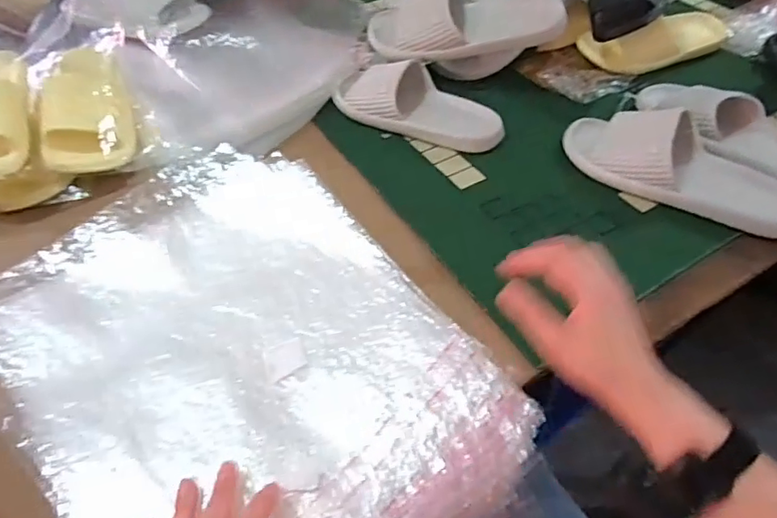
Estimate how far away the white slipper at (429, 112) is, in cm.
78.0
